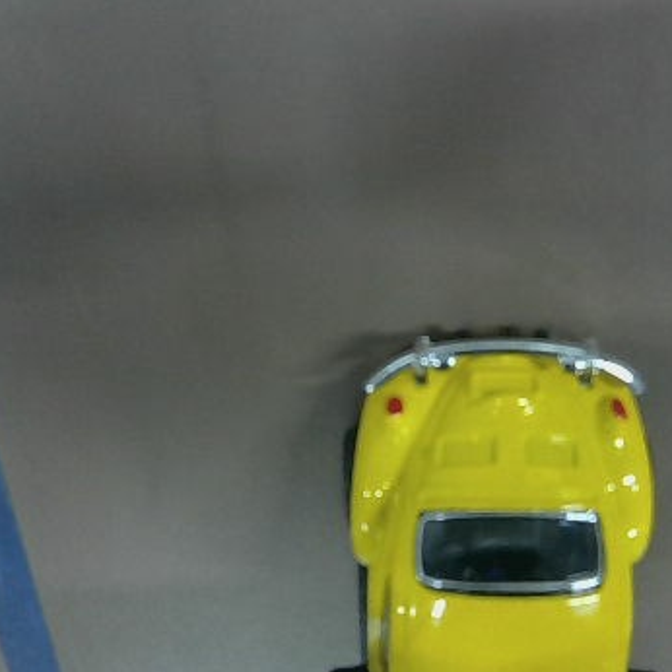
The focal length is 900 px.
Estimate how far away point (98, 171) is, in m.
0.134
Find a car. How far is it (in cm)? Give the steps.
Location: (500, 490)
Edge pixels: (364, 600), (632, 598)
Span in the image = √((632 − 364)² + (600 − 598)²) = 268 px
True span ≈ 4.0 cm
Distance from the camera = focal length × true span ÷ span in the image = 900 × 4.0 ÷ 268 = 13.4 cm
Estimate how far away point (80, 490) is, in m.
0.158
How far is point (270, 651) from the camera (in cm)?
17.3
